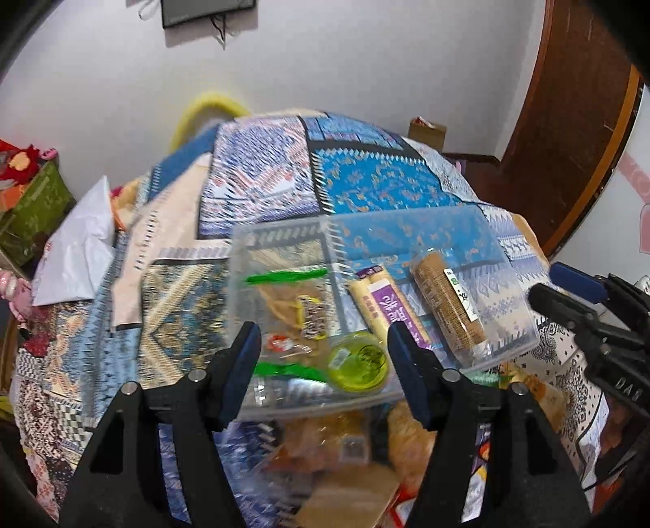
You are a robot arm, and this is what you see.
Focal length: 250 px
1. Give a pixel on a green-edged cookie bag, and its distance along the optical axis in cm.
(293, 308), 20.0 centimeters
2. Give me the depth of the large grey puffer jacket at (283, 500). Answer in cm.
I can't see the large grey puffer jacket here.
3. Check if the spot at pixel (187, 381) is closer to camera than the green jelly cup at (358, 363). (yes/no)
yes
4. Camera distance of the spot at pixel (326, 235)? Answer in cm.
about 29.6 centimeters
5. Give a pixel on the purple-labelled yellow roll, and its distance along the optical axis in cm.
(389, 312), 21.9 centimeters
6. Is it the case that the spot at pixel (347, 81) is closer to the camera than the brown cracker sleeve at (447, 305)? (yes/no)
no
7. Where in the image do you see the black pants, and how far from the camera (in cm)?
I can't find the black pants in this picture.
8. which of the spot at pixel (254, 265) and the spot at pixel (509, 114) does the camera see from farther away
the spot at pixel (509, 114)
